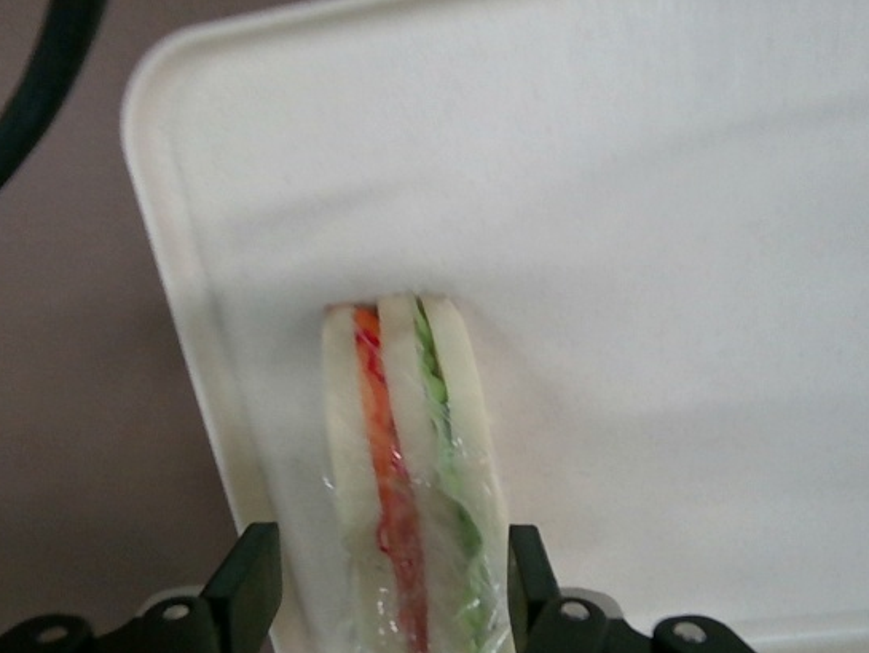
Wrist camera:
**Please estimate how far the sandwich lies ahead of the gripper tips along its pointing axis. Round it. If it isn't there, say 'unknown'.**
Approx. 2cm.

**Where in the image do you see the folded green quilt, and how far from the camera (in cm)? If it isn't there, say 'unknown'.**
unknown

